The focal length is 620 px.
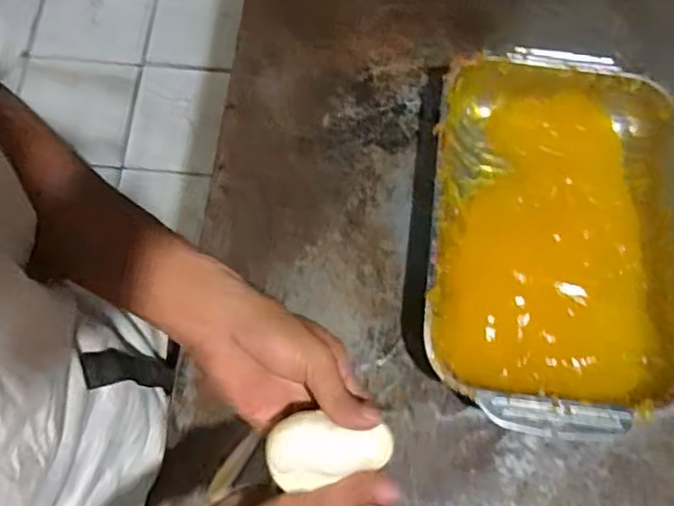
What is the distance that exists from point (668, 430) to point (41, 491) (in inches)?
23.34

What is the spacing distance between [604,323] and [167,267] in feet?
1.52

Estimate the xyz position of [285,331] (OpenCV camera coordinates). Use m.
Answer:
(-0.033, 0.050, 0.395)

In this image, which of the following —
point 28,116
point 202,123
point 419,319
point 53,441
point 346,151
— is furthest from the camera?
point 202,123

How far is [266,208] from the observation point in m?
0.72

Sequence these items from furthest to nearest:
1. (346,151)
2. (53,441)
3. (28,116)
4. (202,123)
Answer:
(202,123) → (346,151) → (28,116) → (53,441)

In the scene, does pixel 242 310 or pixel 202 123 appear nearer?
pixel 242 310

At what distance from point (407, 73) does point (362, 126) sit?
0.10 meters

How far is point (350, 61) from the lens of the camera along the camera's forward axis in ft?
2.58

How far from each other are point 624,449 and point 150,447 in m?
0.47

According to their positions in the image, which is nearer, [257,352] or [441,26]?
[257,352]

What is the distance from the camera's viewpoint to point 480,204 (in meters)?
0.69

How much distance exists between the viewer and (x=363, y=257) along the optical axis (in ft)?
2.29

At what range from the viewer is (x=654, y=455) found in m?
0.63

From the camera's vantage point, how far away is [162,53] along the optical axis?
164.1 cm

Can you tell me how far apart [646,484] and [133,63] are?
150.9cm

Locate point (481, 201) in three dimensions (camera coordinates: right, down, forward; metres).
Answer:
(0.162, -0.057, 0.691)

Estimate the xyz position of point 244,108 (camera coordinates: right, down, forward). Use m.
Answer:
(-0.112, -0.176, 0.768)

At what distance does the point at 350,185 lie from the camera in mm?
725

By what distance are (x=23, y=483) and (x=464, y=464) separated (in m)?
0.44

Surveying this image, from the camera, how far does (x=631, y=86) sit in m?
0.71

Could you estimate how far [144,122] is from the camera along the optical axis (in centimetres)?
161.4

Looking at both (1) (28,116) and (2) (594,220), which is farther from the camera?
(2) (594,220)
